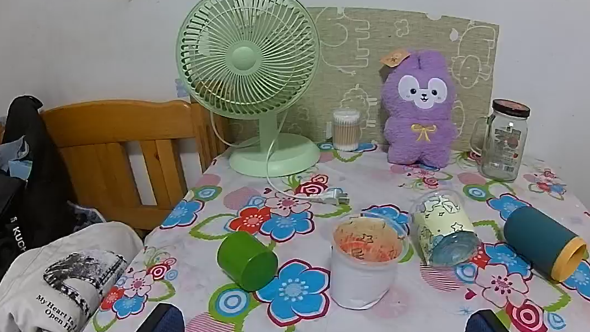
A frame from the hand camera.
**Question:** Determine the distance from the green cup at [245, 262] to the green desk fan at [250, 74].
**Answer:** about 27.6 centimetres

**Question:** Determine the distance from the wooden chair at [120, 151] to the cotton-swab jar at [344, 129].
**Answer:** about 57.2 centimetres

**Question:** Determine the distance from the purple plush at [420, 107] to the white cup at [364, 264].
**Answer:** about 38.7 centimetres

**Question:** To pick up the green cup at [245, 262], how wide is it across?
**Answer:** about 6.6 centimetres

